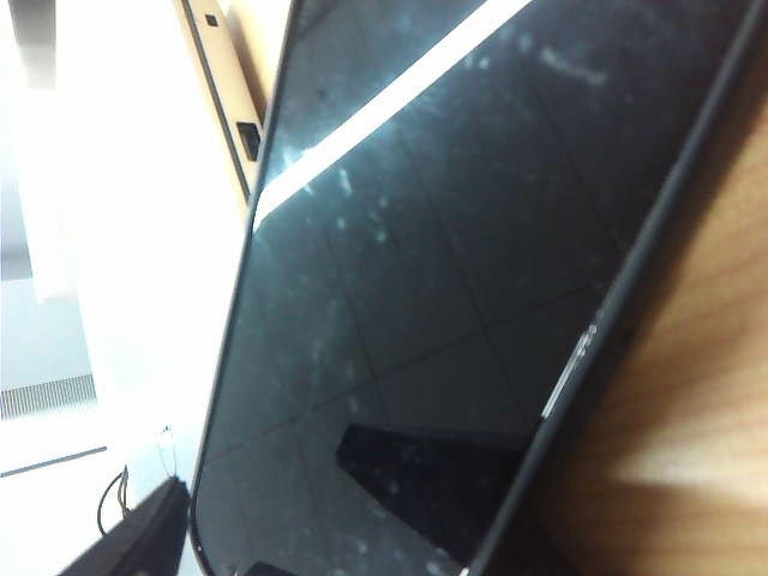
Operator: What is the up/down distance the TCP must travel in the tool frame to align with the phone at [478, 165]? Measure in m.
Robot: It's 0.057 m up.
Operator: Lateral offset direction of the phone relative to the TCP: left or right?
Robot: Right, judging by the image.
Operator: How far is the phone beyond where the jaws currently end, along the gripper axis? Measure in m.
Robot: Around 0.010 m forward.
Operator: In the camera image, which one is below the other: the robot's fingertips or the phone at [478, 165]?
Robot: The robot's fingertips appear below the phone at [478, 165] in the camera image.
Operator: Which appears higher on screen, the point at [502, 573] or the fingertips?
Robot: The fingertips are higher in the photo.
